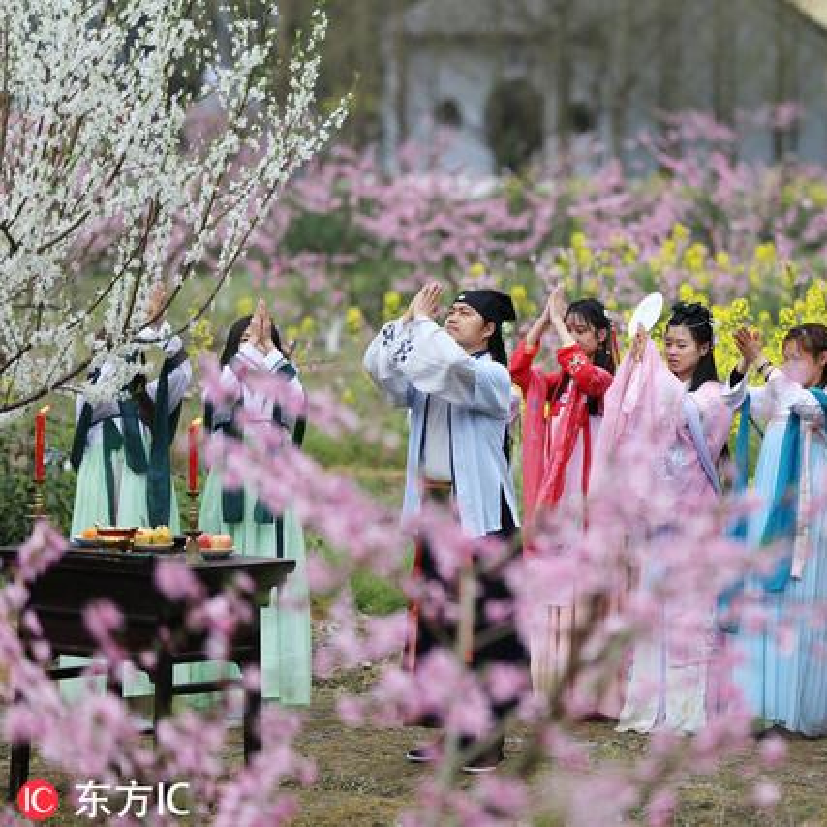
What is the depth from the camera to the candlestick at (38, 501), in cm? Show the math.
Edges: (36, 472), (34, 524)
Actual span across the line of sight ≈ 16.6 cm
Apparent span = √((36 − 34)² + (524 − 472)²) = 52 px
Focal length ≈ 4230 px
Depth = focal length × actual span / apparent span = 4230 × 16.6 / 52 = 1350.3 cm
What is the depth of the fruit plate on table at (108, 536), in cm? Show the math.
Edges: (73, 539), (133, 544)
Actual span across the line of sight ≈ 19.3 cm
Apparent span = √((133 − 73)² + (544 − 539)²) = 60 px
Depth = focal length × actual span / apparent span = 4230 × 19.3 / 60 = 1360.7 cm
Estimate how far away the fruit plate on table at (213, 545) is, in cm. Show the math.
Edges: (198, 546), (233, 546)
Actual span across the line of sight ≈ 11.4 cm
Apparent span = 233 − 198 = 35 px
Depth = focal length × actual span / apparent span = 4230 × 11.4 / 35 = 1377.8 cm
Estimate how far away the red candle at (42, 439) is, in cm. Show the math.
Edges: (42, 407), (38, 483)
Actual span across the line of sight ≈ 24.5 cm
Apparent span = √((42 − 38)² + (483 − 407)²) = 76 px
Depth = focal length × actual span / apparent span = 4230 × 24.5 / 76 = 1363.6 cm
